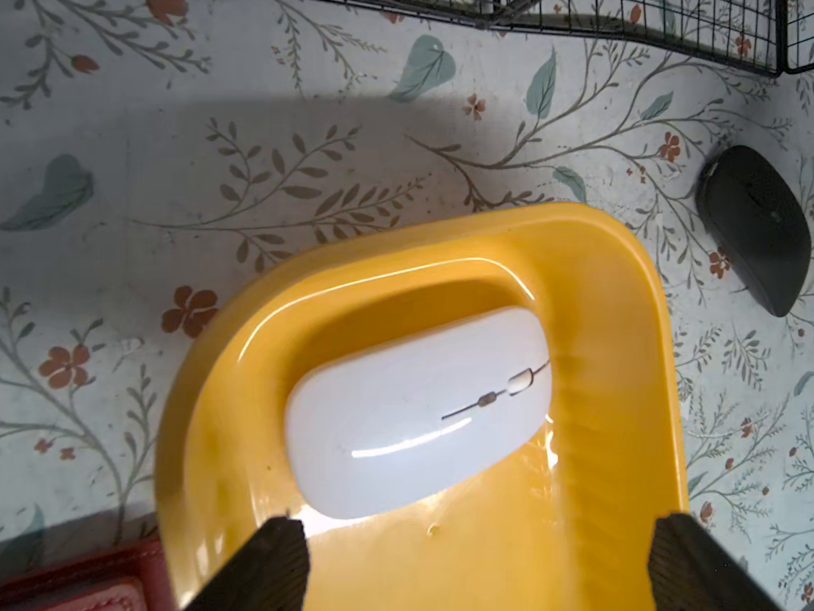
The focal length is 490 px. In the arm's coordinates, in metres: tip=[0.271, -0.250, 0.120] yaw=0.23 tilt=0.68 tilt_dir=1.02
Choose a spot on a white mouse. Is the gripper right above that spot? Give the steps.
White mouse: pixel (411, 415)
Going straight down, the gripper lands at: (351, 420)
Gap right in the image ≈ 0.020 m
Gap up in the image ≈ -0.001 m
Image right, in the arm's axes = (cos(yaw), sin(yaw)) = (cos(0.23), sin(0.23)) = (0.974, 0.228)
Image up, in the arm's axes = (-sin(yaw), cos(yaw)) = (-0.228, 0.974)
Move = gap right × image right + gap up × image up = 0.020 × (0.974, 0.228) + (-0.001) × (-0.228, 0.974) = (0.020, 0.004) m
Goal = tip + move = (0.271, -0.250) + (0.020, 0.004) = (0.291, -0.246) m
Length of the move = √(0.020² + 0.004²) = 0.02040 m
Lined up (within 0.02 m)? 0.02040 ≥ 0.02, so no
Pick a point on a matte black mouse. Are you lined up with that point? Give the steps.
Matte black mouse: pixel (749, 207)
Going straight down, the gripper lands at: (351, 420)
Gap right in the image ≈ 0.228 m
Gap up in the image ≈ 0.077 m
Image right, in the arm's axes = (cos(yaw), sin(yaw)) = (cos(0.23), sin(0.23)) = (0.974, 0.228)
Image up, in the arm's axes = (-sin(yaw), cos(yaw)) = (-0.228, 0.974)
Move = gap right × image right + gap up × image up = 0.228 × (0.974, 0.228) + 0.077 × (-0.228, 0.974) = (0.205, 0.127) m
Goal = tip + move = (0.271, -0.250) + (0.205, 0.127) = (0.476, -0.123) m
Length of the move = √(0.205² + 0.127²) = 0.241 m
Lined up (within 0.02 m)? 0.241 ≥ 0.02, so no
